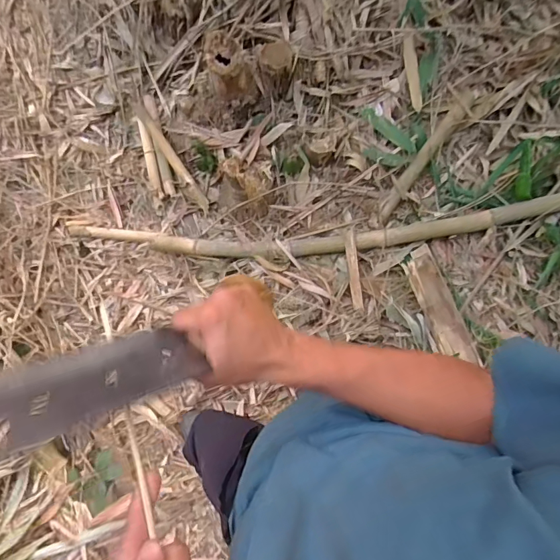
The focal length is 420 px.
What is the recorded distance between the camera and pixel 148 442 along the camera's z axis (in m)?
1.341

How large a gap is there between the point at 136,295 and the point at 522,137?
152.2 cm

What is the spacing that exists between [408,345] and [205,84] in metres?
1.166

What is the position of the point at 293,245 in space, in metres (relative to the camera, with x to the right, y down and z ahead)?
(0.046, -0.122, 1.503)

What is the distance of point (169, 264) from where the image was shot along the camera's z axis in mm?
1558

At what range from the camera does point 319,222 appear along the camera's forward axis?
1563mm

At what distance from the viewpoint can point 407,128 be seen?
1.520 meters

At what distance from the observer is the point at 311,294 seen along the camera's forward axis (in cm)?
143.9

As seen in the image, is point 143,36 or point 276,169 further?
point 143,36

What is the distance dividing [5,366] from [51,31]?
1.459 m

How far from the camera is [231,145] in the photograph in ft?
5.202

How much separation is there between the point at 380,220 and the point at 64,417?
54.59 inches

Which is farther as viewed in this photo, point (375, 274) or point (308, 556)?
point (375, 274)

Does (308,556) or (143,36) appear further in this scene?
(143,36)

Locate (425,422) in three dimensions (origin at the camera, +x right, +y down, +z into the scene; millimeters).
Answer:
(130, 127, 379)

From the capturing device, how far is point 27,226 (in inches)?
61.83

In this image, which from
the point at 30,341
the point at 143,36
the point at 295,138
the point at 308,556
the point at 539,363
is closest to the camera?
the point at 308,556

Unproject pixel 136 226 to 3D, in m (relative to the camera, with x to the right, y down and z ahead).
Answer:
(-0.545, -0.206, 1.616)

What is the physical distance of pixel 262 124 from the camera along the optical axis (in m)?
1.543

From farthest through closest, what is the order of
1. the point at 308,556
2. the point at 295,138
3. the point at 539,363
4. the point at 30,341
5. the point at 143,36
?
the point at 143,36, the point at 295,138, the point at 30,341, the point at 539,363, the point at 308,556

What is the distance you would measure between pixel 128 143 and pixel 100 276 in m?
0.565

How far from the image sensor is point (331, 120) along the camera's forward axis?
158.2 centimetres

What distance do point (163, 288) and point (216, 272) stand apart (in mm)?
207
